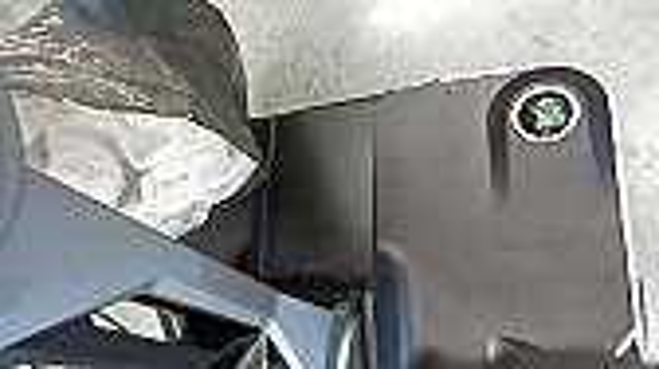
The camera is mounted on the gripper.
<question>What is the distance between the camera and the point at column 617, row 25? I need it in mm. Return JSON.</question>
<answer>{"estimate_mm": 523}</answer>
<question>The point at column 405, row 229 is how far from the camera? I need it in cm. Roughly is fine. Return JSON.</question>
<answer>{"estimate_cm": 39}</answer>
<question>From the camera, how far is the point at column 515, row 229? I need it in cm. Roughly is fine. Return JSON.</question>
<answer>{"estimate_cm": 35}</answer>
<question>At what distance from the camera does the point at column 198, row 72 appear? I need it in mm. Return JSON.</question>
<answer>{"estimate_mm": 333}</answer>
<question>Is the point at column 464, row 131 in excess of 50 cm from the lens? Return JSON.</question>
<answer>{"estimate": false}</answer>
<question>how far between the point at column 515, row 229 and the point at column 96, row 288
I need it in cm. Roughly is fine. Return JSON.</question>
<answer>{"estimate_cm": 34}</answer>
